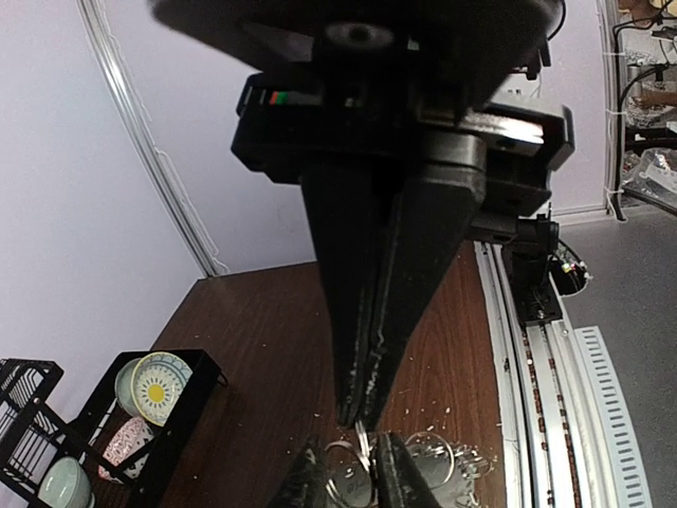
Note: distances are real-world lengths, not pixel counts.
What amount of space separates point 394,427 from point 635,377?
32.6cm

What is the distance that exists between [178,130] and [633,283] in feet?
3.191

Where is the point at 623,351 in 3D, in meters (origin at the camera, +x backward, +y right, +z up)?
(-0.374, 0.373, -0.119)

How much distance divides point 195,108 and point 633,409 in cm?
94.0

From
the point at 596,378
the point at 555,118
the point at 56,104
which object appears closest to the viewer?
the point at 555,118

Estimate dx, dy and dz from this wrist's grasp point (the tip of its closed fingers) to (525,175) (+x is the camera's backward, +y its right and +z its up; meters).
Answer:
(-0.004, 0.053, 0.079)

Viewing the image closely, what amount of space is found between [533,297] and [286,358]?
415 mm

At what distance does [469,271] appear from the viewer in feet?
2.037

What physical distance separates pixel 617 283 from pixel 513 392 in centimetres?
27.3

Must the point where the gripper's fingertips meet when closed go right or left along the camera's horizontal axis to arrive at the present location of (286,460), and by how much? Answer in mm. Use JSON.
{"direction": "left", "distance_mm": 83}

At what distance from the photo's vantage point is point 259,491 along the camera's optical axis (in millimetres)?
383

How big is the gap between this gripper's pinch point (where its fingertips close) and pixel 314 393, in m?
0.432

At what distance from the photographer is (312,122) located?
0.291 ft

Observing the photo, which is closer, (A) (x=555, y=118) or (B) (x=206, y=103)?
(A) (x=555, y=118)

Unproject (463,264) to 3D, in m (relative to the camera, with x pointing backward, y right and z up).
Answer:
(-0.642, 0.215, 0.001)

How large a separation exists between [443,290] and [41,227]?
0.761 metres

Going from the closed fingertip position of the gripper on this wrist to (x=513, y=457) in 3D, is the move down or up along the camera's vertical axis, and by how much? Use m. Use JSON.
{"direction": "down", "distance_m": 0.166}

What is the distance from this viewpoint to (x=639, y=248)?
508 mm

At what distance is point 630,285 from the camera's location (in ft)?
1.490

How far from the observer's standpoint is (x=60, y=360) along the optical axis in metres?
0.501

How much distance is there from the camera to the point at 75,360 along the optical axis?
0.533m

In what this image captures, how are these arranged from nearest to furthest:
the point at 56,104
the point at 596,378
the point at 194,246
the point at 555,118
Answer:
the point at 555,118, the point at 596,378, the point at 56,104, the point at 194,246

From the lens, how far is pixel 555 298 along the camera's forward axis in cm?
48.8

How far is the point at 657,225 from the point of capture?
1.740 ft

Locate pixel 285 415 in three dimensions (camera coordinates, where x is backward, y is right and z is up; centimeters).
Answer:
(-47.8, -9.2, -21.8)

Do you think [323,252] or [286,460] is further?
[286,460]

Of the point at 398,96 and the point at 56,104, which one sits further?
the point at 56,104
